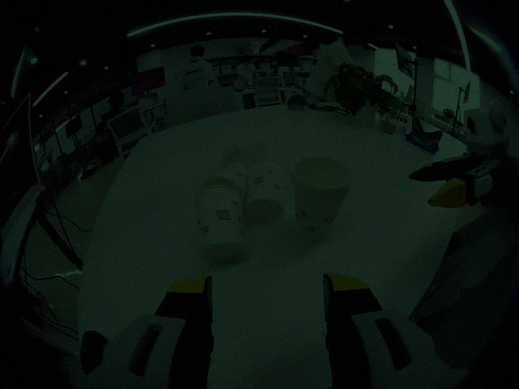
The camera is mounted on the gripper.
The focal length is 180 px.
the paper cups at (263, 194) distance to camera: 0.242 metres.
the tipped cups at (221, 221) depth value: 0.202 metres.
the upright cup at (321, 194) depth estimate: 0.174 metres.
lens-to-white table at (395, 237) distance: 0.213 metres.
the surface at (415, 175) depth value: 0.200 metres.
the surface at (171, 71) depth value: 3.237 metres.
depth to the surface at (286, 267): 0.206 metres.
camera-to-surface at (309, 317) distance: 0.150 metres.
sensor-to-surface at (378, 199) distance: 0.286 metres.
